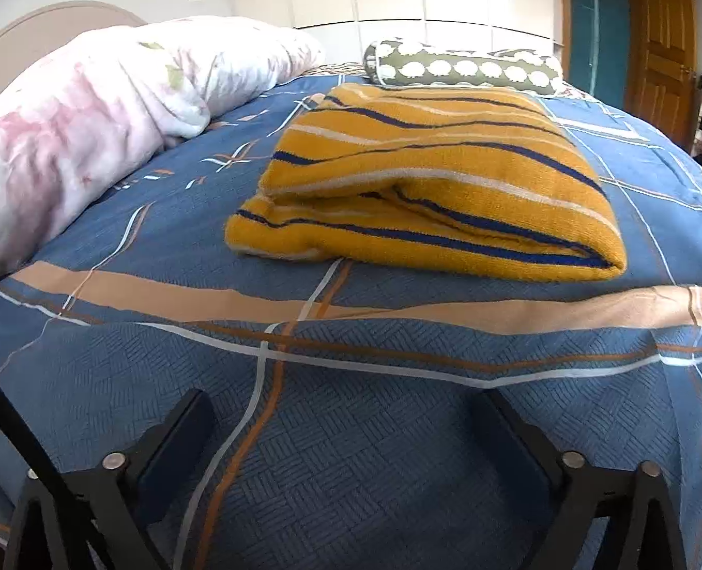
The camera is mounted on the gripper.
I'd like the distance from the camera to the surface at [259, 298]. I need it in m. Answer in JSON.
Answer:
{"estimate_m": 0.15}
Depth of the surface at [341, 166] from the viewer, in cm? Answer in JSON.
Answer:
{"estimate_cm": 15}
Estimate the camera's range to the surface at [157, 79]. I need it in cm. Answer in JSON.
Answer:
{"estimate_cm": 28}
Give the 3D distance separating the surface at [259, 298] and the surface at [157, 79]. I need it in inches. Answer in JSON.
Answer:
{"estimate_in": 14}
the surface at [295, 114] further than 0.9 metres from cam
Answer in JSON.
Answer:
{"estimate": false}
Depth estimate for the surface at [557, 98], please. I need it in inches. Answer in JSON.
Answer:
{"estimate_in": 19}
